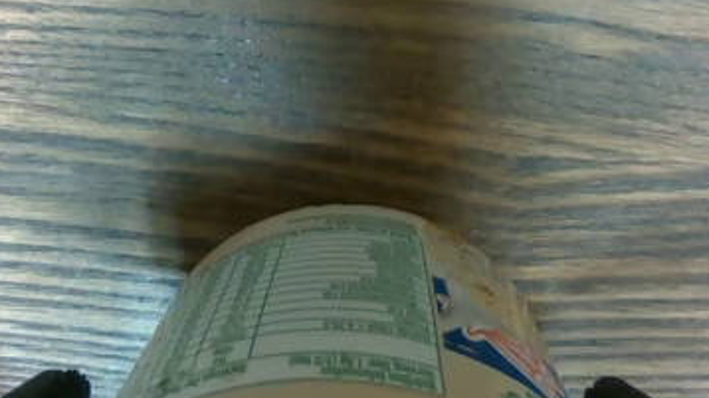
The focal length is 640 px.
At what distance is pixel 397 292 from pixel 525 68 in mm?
45

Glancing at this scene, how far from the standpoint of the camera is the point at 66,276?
116 mm

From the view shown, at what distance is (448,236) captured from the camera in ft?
0.33

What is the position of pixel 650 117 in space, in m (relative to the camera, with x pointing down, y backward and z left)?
(-0.013, -0.103, -0.047)

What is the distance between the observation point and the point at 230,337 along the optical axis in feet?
0.23

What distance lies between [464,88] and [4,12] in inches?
2.92

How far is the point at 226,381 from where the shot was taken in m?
0.06

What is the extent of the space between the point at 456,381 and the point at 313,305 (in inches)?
0.70

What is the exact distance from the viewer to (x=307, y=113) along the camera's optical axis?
10.4cm

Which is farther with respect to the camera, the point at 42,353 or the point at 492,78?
the point at 42,353

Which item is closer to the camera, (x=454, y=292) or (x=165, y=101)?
(x=454, y=292)

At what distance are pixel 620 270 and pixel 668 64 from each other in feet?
0.12

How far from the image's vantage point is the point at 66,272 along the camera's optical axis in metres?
0.12

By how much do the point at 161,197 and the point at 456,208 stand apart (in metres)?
0.05

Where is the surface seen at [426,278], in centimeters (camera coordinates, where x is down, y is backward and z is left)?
(1.0, -8.2, -0.9)

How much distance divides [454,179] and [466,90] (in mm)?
15

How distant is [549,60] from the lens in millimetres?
100

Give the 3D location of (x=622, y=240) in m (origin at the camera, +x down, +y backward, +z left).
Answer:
(0.007, -0.111, -0.046)

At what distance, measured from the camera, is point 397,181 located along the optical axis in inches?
4.26

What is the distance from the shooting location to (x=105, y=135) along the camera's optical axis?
106 millimetres
